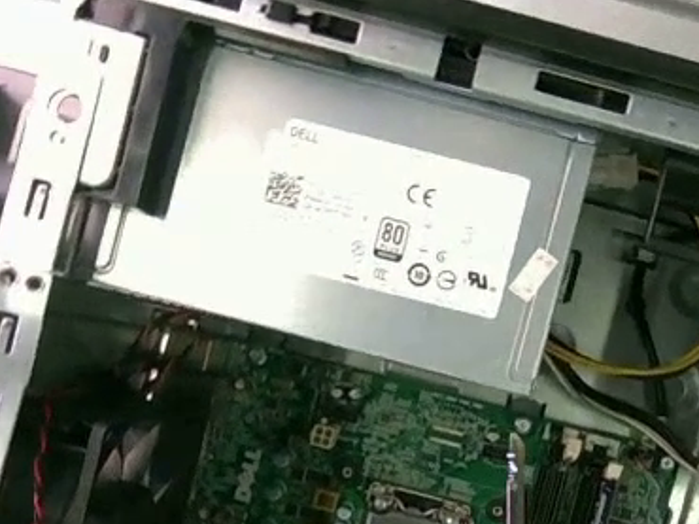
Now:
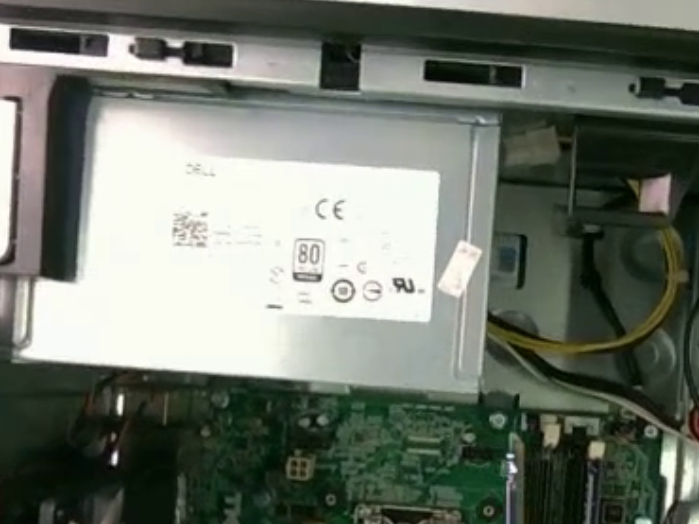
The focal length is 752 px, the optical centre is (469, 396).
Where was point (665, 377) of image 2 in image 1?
[690, 413]
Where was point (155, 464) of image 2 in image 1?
[193, 407]
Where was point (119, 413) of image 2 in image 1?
[162, 351]
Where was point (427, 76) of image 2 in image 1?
[538, 87]
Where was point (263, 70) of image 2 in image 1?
[384, 52]
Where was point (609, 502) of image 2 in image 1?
[615, 523]
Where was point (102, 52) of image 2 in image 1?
[235, 6]
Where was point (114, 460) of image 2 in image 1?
[150, 396]
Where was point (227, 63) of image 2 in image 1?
[351, 39]
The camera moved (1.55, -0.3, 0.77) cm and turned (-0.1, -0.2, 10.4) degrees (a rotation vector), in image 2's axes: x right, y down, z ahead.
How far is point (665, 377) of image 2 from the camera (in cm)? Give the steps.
Match in image 1: (690, 413)
Lens distortion: small
Without the rotation = (690, 413) rotated by (0.1, 0.2, -10.4) degrees = (692, 371)
Disparity in x = 692 - 665 = 27 px
Pixels from centre = 692 - 469 = 223 px
Depth = (focal length * move right - pixels from centre * move ahead) / disparity = (752 * 1.55 - 223 * 0.77) / 27 = (1165.6 - 171.71) / 27 = 993.89 / 27 = 36.8 cm
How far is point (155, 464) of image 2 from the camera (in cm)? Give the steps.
Match in image 1: (193, 407)
Lens distortion: small
Without the rotation = (193, 407) rotated by (0.1, 0.2, -10.4) degrees = (202, 455)
Disparity in x = 202 - 155 = 47 px
Pixels from centre = 202 - 469 = -267 px
Depth = (focal length * move right - pixels from centre * move ahead) / disparity = (752 * 1.55 - (-267) * 0.77) / 47 = (1165.6 - (-205.59)) / 47 = 1371.19 / 47 = 29.2 cm
